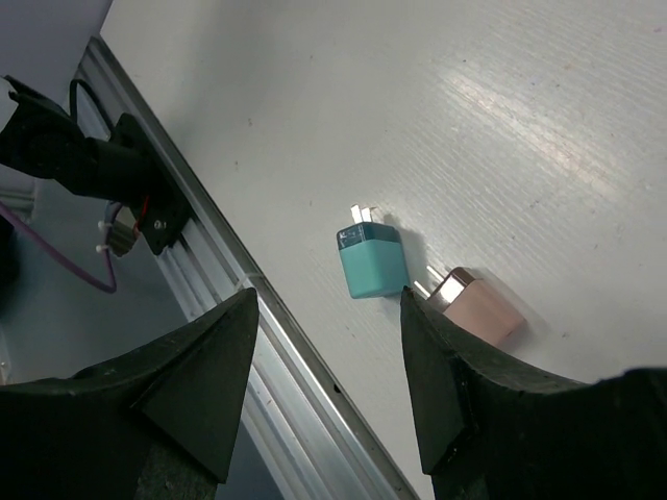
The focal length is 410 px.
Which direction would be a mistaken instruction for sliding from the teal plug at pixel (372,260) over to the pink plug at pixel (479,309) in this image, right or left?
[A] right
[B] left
B
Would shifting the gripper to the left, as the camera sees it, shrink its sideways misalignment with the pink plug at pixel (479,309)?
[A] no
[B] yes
A
